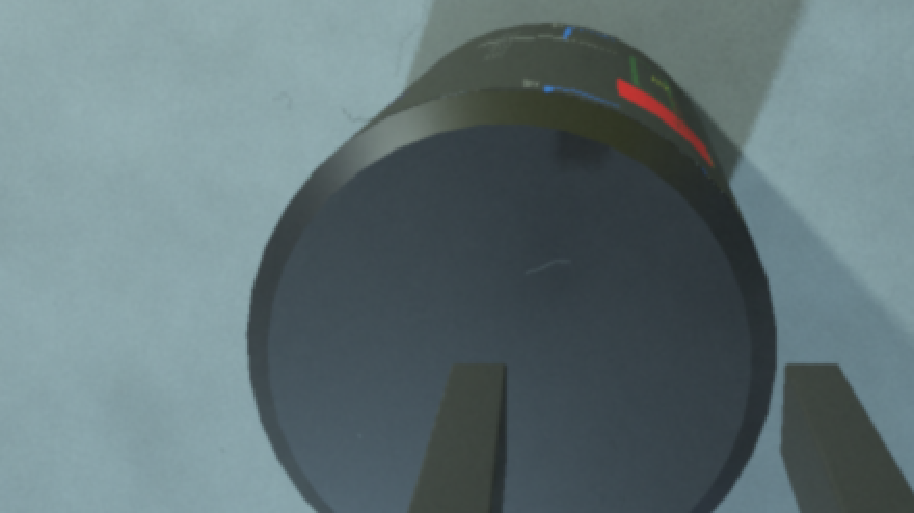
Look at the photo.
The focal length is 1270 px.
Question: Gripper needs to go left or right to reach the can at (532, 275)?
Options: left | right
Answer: left

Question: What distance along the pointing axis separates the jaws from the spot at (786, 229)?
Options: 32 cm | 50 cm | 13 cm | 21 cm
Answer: 13 cm

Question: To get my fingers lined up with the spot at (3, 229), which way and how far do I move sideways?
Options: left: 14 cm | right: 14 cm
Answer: left: 14 cm

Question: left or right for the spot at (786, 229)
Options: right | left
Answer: right

